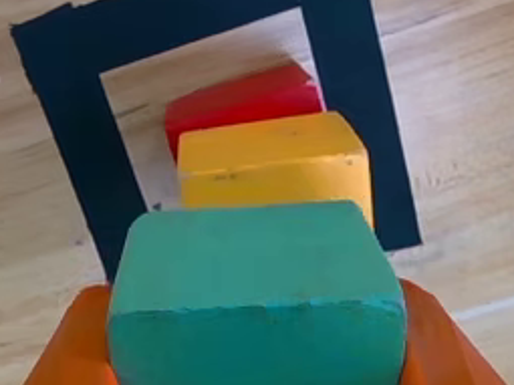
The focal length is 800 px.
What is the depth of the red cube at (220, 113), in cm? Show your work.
Real span ≈ 4.0 cm
Opposite edges: (166, 132), (311, 83)
Span in the image = √((311 - 166)² + (132 - 83)²) = 153 px
Distance from the camera = focal length × real span / span in the image = 800 × 4.0 / 153 = 20.9 cm
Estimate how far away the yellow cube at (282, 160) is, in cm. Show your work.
Real span ≈ 4.2 cm
Opposite edges: (181, 152), (367, 168)
Span in the image = √((367 - 181)² + (168 - 152)²) = 187 px
Distance from the camera = focal length × real span / span in the image = 800 × 4.2 / 187 = 18.0 cm
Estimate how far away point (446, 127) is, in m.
0.24
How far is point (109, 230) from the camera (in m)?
0.25
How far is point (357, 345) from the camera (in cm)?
10.7
